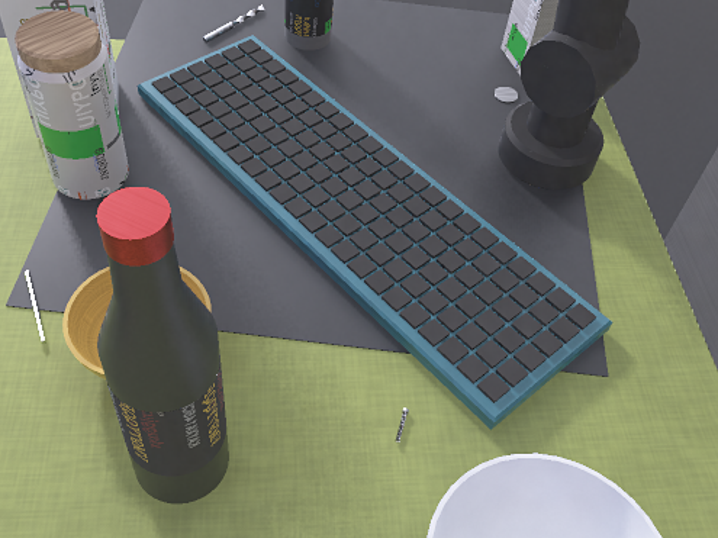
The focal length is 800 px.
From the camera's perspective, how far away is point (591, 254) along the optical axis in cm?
64.9

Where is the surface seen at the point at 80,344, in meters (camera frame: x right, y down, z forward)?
(-0.186, 0.050, 0.531)

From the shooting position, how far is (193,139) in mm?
680

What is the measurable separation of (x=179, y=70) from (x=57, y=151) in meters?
0.17

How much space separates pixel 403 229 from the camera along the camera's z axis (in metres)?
0.63

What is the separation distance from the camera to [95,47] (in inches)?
21.62

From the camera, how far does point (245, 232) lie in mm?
634

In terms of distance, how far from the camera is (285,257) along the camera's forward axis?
0.62 meters

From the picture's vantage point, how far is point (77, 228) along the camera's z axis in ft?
2.04

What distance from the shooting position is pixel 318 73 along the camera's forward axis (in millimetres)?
768

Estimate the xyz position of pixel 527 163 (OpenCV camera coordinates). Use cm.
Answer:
(14.0, -8.9, 67.6)

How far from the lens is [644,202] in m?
0.69

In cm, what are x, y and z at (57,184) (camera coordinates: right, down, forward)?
(-24.0, -6.7, 63.2)
